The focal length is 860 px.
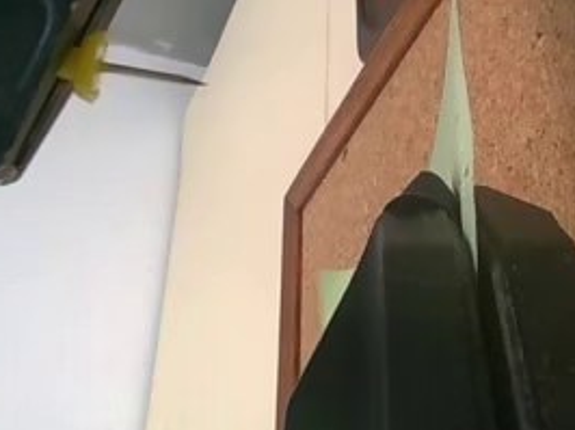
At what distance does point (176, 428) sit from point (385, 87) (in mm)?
329

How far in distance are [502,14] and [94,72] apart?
14.8 cm

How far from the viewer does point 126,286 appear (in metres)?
0.729

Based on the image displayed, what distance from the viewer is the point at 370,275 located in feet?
0.248

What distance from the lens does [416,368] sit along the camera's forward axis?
64 millimetres

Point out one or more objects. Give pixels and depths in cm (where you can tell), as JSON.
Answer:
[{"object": "yellow pushpin", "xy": [85, 65], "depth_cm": 8.0}, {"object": "note", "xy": [452, 83]}]

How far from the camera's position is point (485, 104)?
8.11 inches

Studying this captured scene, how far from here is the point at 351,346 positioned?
0.070 m

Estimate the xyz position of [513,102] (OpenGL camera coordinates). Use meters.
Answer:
(0.052, 0.026, -0.192)

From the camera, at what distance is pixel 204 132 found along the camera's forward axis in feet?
2.300

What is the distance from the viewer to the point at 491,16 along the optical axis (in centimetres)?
21.1

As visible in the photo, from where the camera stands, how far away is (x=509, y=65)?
19.7 centimetres

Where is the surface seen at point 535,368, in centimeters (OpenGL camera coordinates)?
(1.9, -1.2, -6.4)
